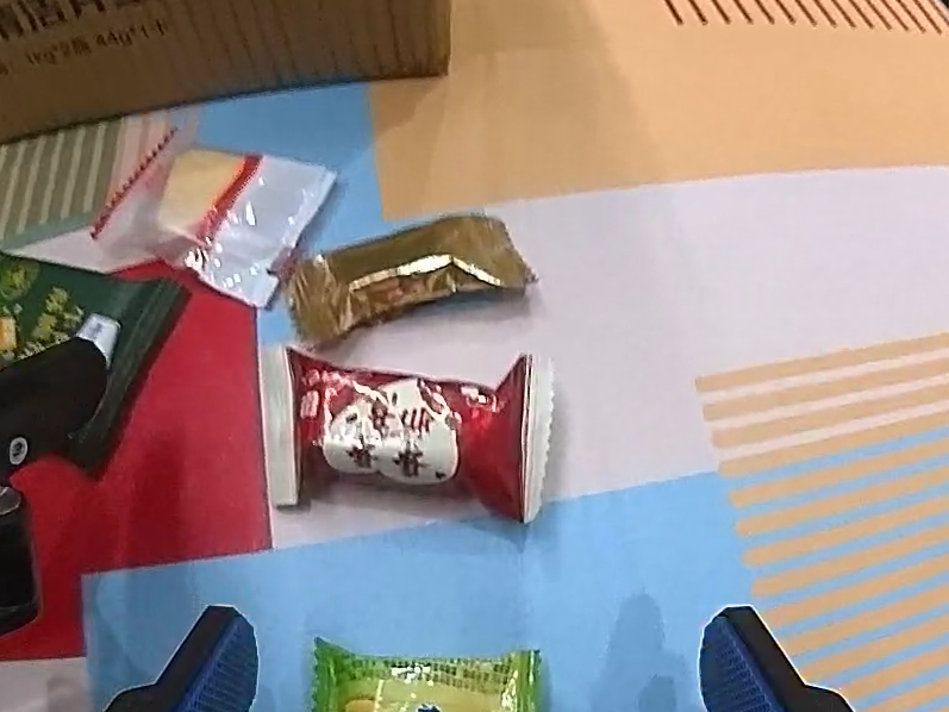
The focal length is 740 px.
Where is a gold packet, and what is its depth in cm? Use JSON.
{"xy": [379, 279], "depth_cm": 16.6}
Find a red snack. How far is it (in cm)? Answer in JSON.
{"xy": [359, 424], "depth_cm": 14.5}
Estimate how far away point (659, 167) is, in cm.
19.3
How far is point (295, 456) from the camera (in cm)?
15.7
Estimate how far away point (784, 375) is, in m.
0.168
